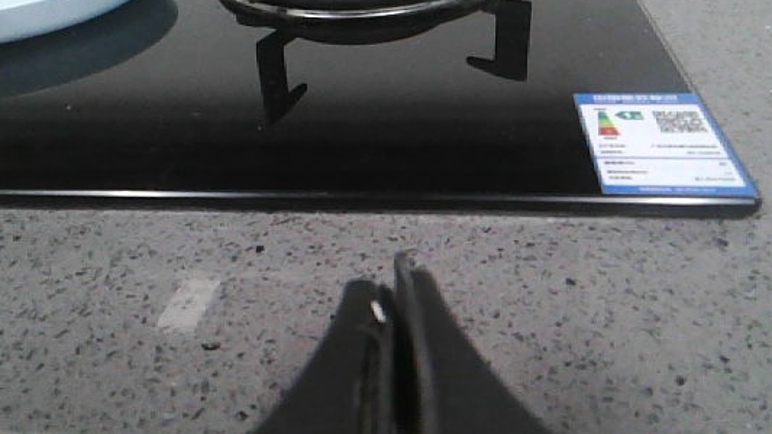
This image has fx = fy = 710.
(1) Would the label @ (653, 142) remain out ahead of the end effector after it moves 2 in forward? Yes or no?
Solution: Yes.
(2) Do we move right or left to line up with the label @ (653, 142)?
Solution: Right.
